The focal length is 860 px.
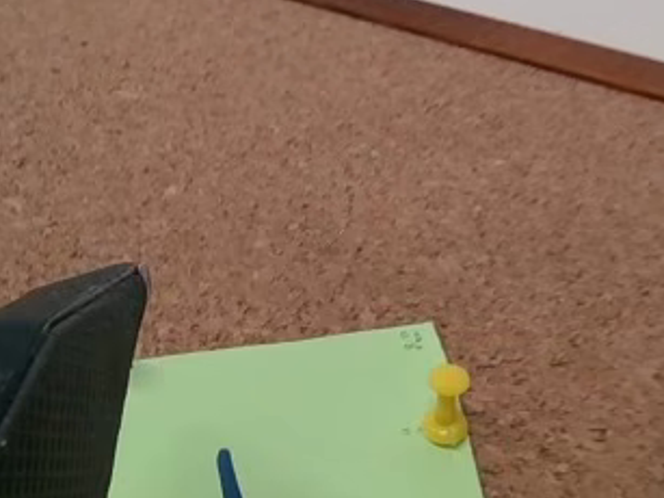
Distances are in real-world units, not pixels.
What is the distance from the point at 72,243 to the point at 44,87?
6.9 cm

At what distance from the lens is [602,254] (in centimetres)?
18.2

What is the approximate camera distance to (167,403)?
155 mm

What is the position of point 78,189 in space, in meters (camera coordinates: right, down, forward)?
(-0.059, -0.014, 0.202)

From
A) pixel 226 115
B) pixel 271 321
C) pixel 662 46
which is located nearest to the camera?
pixel 271 321

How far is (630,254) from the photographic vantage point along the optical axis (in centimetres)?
18.2

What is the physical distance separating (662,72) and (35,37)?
18.5 cm

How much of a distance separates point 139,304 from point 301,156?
11.5 centimetres

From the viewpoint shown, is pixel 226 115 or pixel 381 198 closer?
pixel 381 198

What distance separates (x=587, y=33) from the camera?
27.9 centimetres

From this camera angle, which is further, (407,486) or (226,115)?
(226,115)

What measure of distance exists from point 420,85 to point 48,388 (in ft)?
0.579

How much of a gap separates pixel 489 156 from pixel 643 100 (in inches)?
2.06

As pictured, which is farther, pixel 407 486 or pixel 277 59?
pixel 277 59

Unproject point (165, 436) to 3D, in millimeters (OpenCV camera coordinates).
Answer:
(-29, 32, 151)

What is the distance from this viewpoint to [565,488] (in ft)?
0.465

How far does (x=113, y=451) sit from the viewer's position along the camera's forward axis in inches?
3.67

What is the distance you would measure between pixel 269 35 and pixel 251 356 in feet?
0.414

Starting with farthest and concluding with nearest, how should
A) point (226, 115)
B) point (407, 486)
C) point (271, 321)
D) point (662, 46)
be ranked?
point (662, 46), point (226, 115), point (271, 321), point (407, 486)

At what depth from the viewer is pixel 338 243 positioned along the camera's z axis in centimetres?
18.7

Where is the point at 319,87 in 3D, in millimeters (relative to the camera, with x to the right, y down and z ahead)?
(-3, -45, 233)

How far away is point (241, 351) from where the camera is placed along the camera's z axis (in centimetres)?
16.4

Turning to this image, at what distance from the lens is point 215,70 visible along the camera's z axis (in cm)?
24.1
